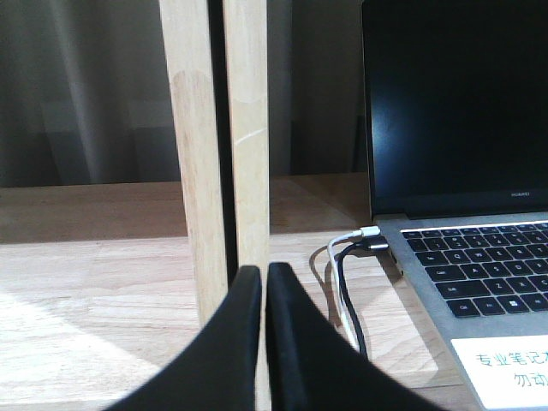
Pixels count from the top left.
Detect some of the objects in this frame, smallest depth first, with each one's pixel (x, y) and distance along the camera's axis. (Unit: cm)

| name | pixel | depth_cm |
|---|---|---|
| light wooden post | [245, 20] | 15.4 |
| light wooden post | [185, 25] | 15.5 |
| black usb cable | [371, 244] | 38.5 |
| white usb cable | [364, 232] | 40.0 |
| silver laptop | [456, 91] | 41.9 |

